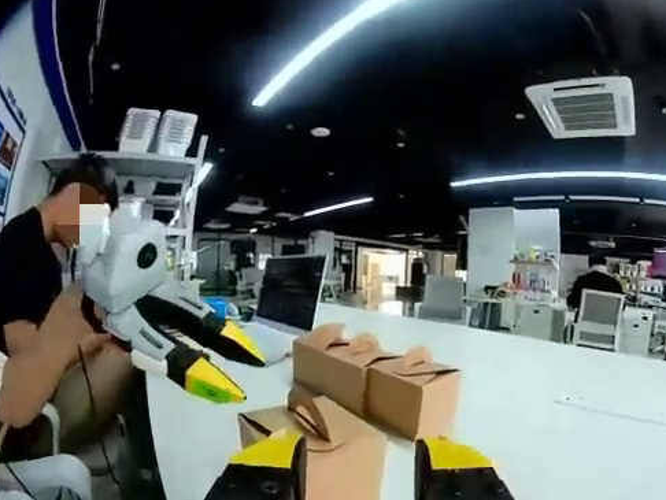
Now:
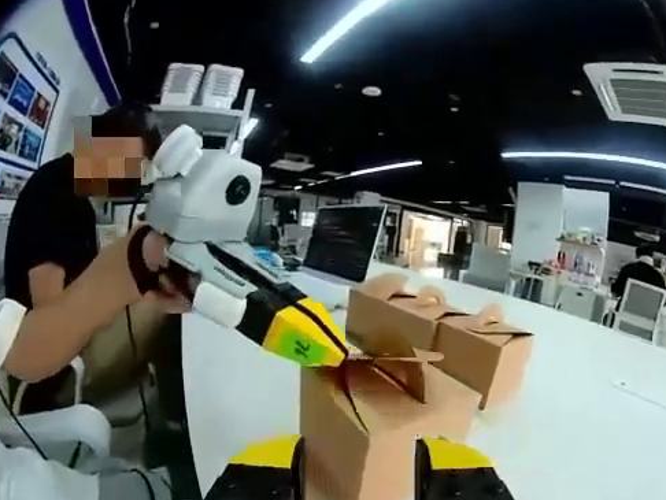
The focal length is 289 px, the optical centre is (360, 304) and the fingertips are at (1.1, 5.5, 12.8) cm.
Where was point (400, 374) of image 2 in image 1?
[316, 422]
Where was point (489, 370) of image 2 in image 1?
[415, 410]
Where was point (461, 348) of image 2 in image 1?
[388, 391]
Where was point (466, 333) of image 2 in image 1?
[392, 376]
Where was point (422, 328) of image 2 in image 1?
[353, 375]
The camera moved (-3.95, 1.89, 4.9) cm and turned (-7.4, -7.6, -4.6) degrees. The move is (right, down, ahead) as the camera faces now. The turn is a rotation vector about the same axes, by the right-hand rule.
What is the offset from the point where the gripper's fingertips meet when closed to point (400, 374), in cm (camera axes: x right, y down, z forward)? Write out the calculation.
Match in image 1: (316, 422)
Lens distortion: too large to triangulate
Depth by eye: about 18.3 cm
Right of the camera: about 2.6 cm
Down from the camera: about 4.6 cm
From the fingertips = (right, down, depth) - fingertips = (2.6, 4.6, 18.3) - (1.1, 5.5, 12.8) = (1.5, -0.9, 5.5) cm
Between the fingers? no
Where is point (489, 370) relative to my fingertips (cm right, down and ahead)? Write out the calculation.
Match in image 1: (415, 410)
Lens distortion: too large to triangulate
Depth by eye: about 29.6 cm
Right of the camera: about 14.6 cm
Down from the camera: about 7.5 cm
From the fingertips = (right, down, depth) - fingertips = (14.6, 7.5, 29.6) - (1.1, 5.5, 12.8) = (13.5, 2.0, 16.8) cm
Between the fingers? no
